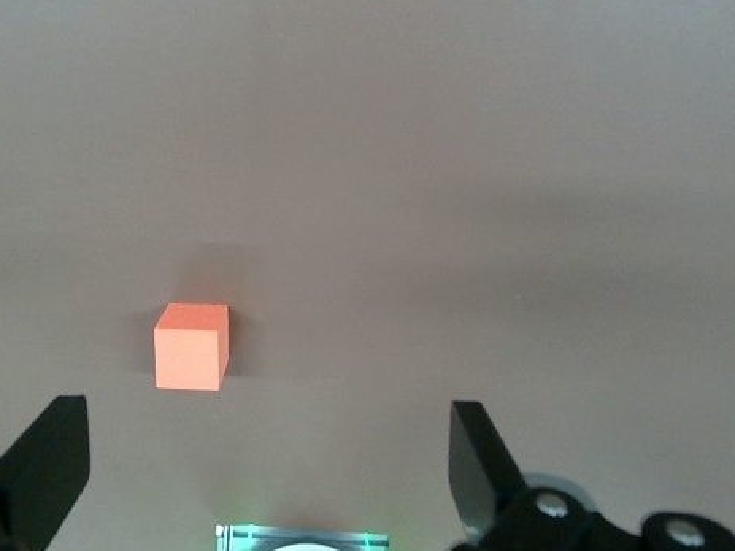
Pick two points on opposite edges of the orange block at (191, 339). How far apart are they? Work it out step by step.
Real size ≈ 8.2 cm
Opposite edges: (191, 304), (191, 389)
Size in pixels = 389 - 304 = 85 px
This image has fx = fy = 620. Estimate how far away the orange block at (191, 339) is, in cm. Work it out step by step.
Depth = focal length * real size / size in pixels = 620 * 8.2 / 85 = 59.8 cm
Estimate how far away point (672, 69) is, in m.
0.56
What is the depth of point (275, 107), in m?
0.58
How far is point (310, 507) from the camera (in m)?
0.69
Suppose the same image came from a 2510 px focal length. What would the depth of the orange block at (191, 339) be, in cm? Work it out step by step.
Depth = focal length * real size / size in pixels = 2510 * 8.2 / 85 = 242.1 cm
